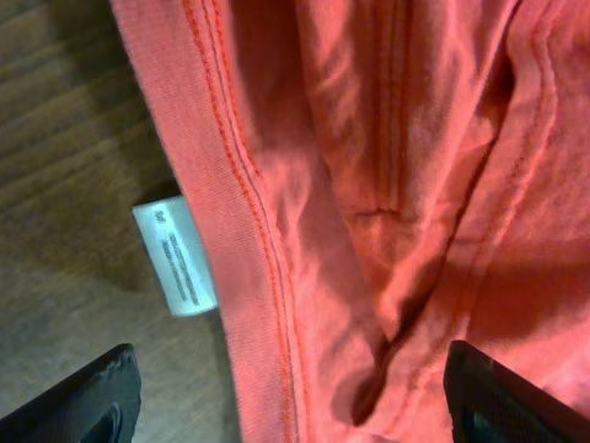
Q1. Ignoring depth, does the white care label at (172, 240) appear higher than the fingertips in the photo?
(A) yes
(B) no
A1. A

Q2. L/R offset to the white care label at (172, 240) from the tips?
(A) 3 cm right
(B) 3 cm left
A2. B

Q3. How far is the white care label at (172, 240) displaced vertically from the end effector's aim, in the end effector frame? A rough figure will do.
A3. 2 cm up

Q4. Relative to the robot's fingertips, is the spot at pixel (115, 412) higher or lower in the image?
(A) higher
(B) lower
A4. B

